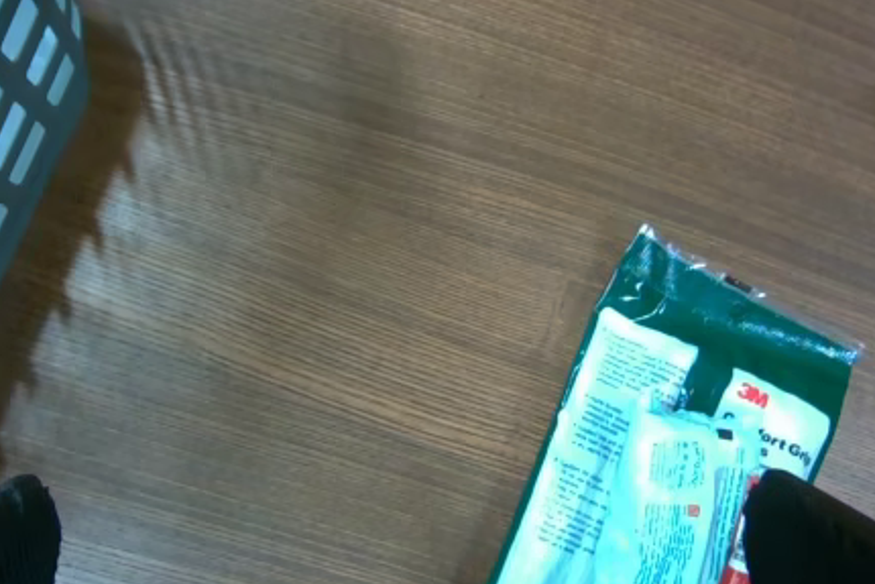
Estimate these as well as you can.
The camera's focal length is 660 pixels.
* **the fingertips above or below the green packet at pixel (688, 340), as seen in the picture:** below
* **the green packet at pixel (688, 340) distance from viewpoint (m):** 0.32
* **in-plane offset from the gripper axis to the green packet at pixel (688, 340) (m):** right 0.14; down 0.10
